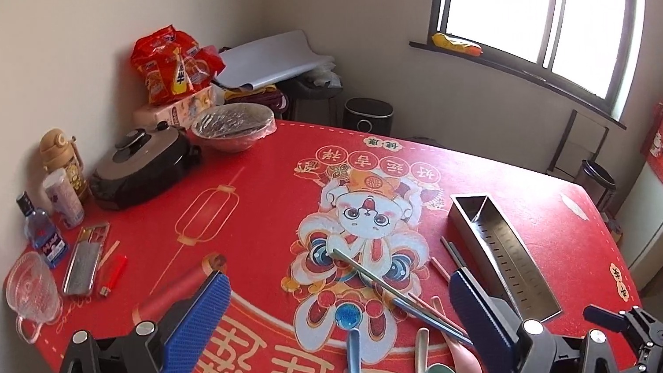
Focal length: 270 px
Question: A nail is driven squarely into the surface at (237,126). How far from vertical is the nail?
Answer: 1°.

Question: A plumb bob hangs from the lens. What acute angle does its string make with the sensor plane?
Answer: 38°.

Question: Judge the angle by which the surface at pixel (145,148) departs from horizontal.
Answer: 11°.

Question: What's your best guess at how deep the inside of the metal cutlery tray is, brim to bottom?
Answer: 0.039 metres.

